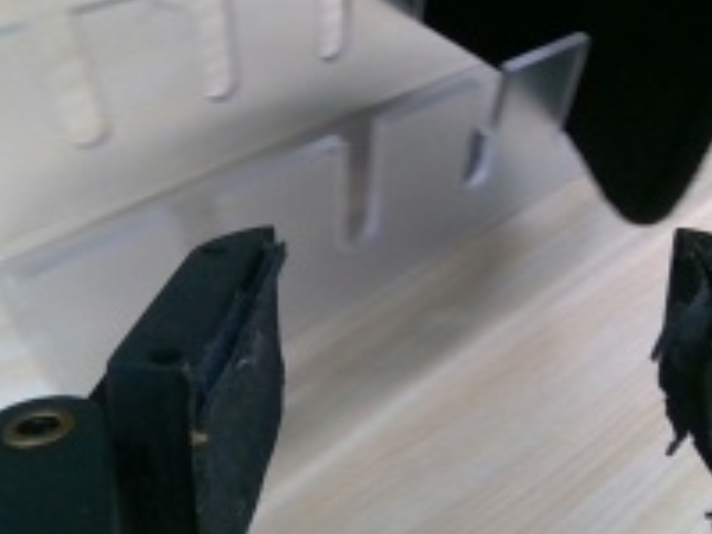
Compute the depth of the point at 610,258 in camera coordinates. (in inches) 9.8 inches
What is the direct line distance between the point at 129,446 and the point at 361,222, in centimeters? 12.5 centimeters
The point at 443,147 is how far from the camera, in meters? 0.191 meters
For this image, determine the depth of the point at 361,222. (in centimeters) 19.3 centimeters
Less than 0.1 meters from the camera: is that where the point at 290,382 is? no
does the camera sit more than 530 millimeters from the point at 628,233 no
